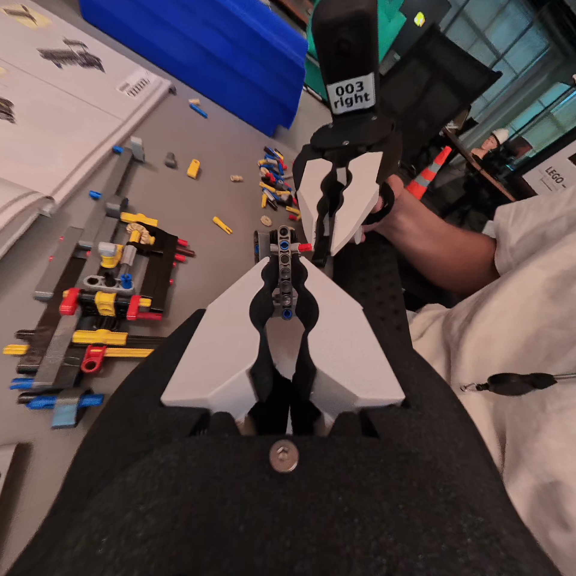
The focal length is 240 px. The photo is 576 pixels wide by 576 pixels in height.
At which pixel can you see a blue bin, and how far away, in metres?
(202,53), 0.314 metres

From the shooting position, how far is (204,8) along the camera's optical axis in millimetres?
280

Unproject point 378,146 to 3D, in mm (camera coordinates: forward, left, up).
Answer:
(201, -76, 118)

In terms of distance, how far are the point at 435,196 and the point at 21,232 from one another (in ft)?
15.253

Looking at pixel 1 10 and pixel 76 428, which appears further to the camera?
pixel 1 10

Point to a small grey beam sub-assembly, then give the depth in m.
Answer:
[284,274], 0.140 m

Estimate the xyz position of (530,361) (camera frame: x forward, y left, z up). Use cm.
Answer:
(24.2, -24.3, -7.4)

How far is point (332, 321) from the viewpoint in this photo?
0.090m

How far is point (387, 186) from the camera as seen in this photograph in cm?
20.4

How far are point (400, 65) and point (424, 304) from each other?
1223 mm

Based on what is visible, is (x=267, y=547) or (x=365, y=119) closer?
(x=267, y=547)

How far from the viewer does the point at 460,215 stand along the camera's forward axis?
344.4 cm

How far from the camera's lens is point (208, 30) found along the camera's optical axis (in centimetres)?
29.5

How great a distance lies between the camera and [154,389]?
0.066 metres

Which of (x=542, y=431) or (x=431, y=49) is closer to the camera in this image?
(x=542, y=431)

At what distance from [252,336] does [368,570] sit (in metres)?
0.059

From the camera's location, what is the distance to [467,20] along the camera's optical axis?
4.614m

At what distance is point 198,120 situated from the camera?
12.37 inches

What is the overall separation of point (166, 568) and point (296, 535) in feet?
0.067
